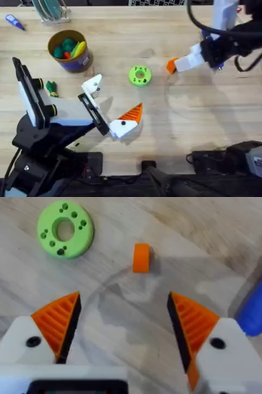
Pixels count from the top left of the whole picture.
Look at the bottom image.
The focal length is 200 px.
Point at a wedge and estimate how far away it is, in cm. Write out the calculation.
Pixel: (141, 257)
Edge pixels: (142, 272), (144, 243)
Apparent span = sqrt((144 - 142)**2 + (272 - 243)**2) = 29 px
Actual span ~ 4.1 cm
Distance = focal length * actual span / apparent span = 200 * 4.1 / 29 = 28.3 cm
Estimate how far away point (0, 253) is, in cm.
35.3
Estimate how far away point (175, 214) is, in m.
0.317
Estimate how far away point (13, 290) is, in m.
0.358
